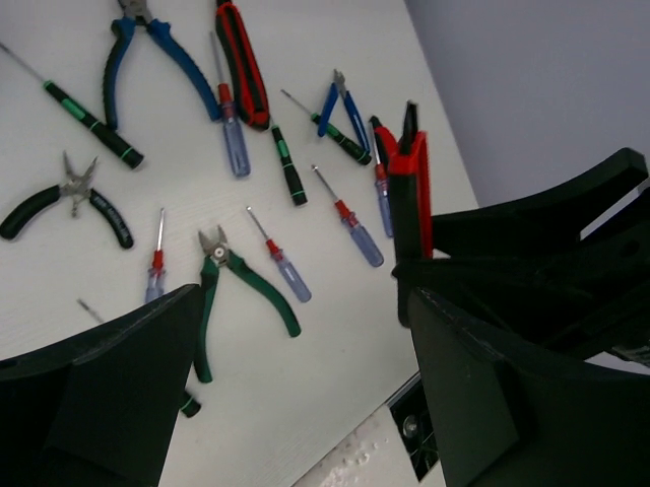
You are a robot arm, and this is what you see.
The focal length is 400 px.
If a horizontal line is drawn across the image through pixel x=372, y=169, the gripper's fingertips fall below it.
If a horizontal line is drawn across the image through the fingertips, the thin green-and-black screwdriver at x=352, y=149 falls above it.
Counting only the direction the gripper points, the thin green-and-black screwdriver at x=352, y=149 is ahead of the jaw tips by 0.35 m.
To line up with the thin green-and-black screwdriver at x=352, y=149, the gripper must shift right.
